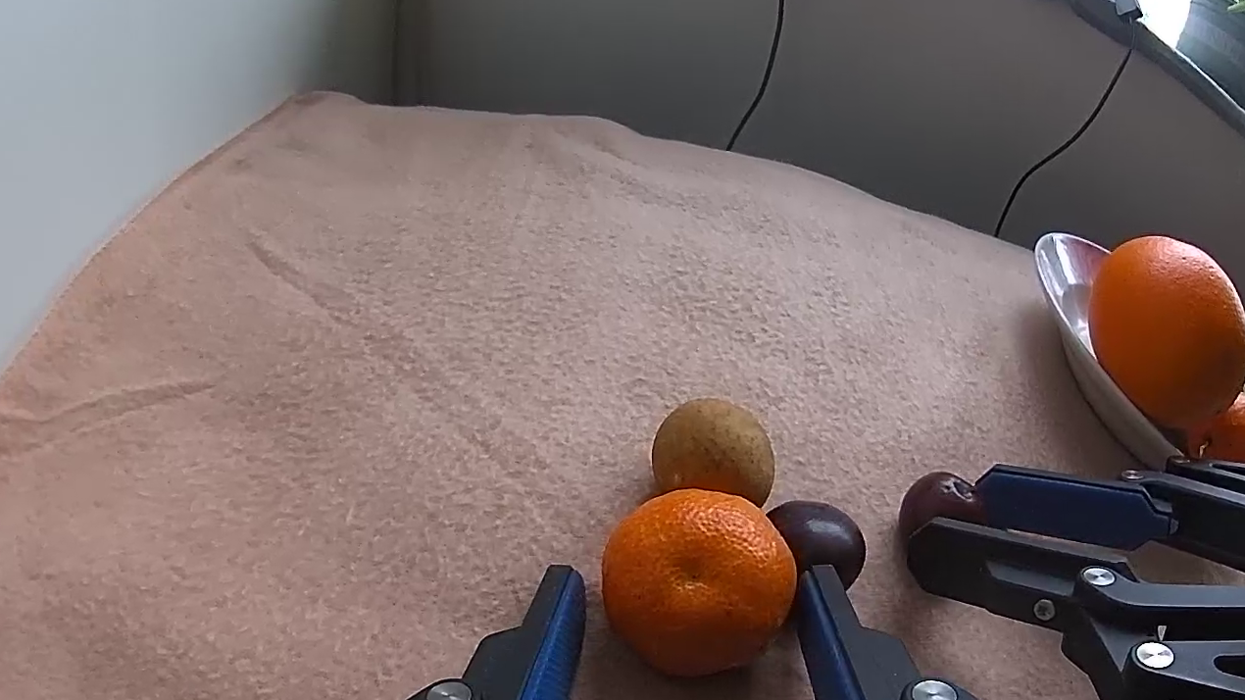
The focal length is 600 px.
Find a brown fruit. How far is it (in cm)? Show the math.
Position in the image: (711, 444)
Edges: (653, 440), (774, 457)
Size in pixels = √((774 − 653)² + (457 − 440)²) = 122 px
Physical size ≈ 2.8 cm
Distance from the camera = focal length × physical size / size in pixels = 600 × 2.8 / 122 = 13.8 cm
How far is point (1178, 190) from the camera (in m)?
0.409
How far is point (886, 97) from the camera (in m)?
0.376
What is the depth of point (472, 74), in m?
0.368
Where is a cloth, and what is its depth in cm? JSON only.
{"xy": [378, 365], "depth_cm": 14.7}
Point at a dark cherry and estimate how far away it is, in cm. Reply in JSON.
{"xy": [939, 493], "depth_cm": 14.3}
